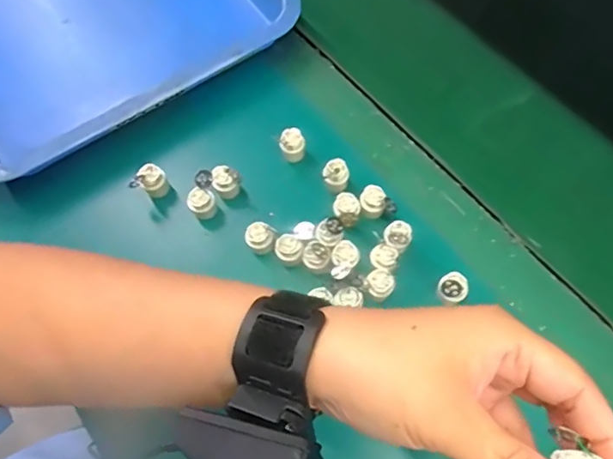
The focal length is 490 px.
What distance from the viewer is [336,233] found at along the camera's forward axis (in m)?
0.389

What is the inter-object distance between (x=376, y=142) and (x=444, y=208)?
0.284 ft

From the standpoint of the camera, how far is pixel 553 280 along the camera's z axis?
392 mm

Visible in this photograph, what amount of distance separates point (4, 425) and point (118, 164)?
0.251 metres

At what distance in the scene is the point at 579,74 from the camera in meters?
0.709

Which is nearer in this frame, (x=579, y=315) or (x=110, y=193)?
(x=579, y=315)

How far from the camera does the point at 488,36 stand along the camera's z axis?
2.590 feet

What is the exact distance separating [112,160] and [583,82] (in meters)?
0.656

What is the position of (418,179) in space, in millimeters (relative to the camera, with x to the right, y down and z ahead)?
(101, -45, 441)

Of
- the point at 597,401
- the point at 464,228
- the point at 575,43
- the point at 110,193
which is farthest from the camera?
the point at 575,43

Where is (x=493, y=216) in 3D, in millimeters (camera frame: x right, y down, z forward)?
(161, -11, 419)

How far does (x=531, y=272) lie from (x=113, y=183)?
380 mm

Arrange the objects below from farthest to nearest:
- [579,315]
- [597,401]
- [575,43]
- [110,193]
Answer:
1. [575,43]
2. [110,193]
3. [579,315]
4. [597,401]

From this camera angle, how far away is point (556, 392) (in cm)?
19.6

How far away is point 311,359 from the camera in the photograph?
205 mm

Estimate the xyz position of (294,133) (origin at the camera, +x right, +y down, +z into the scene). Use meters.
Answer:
(-0.011, -0.083, 0.428)

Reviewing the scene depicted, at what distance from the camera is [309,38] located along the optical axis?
1.676ft

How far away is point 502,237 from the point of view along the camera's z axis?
411 mm

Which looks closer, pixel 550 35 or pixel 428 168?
pixel 428 168

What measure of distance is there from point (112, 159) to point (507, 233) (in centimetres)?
35.9

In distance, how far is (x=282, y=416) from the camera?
0.692ft

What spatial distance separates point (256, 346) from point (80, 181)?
1.052ft

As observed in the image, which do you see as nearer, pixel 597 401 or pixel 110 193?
pixel 597 401
